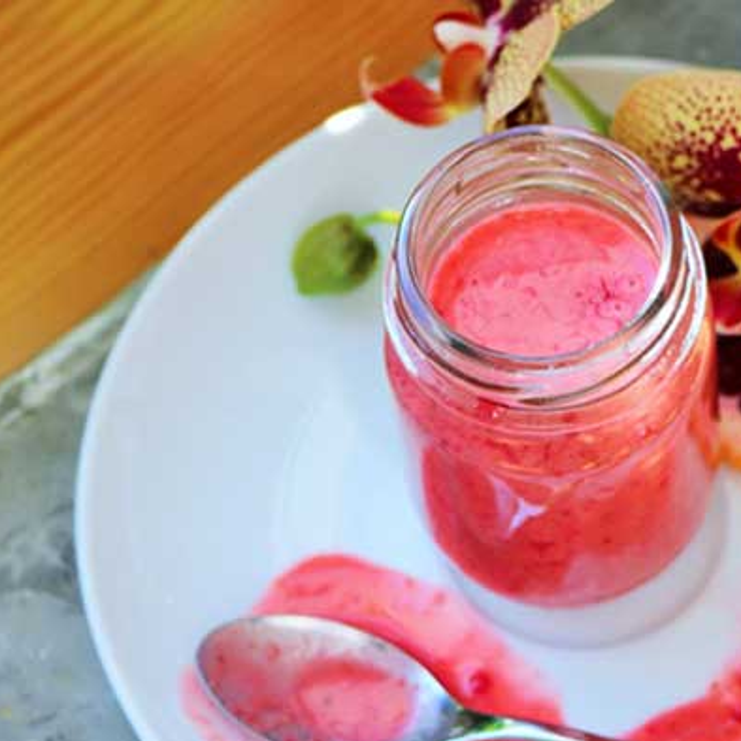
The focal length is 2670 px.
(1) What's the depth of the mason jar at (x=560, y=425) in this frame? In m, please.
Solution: 0.433 meters
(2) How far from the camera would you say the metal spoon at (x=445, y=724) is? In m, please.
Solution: 0.464 meters
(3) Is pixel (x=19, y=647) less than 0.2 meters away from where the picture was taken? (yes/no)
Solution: No
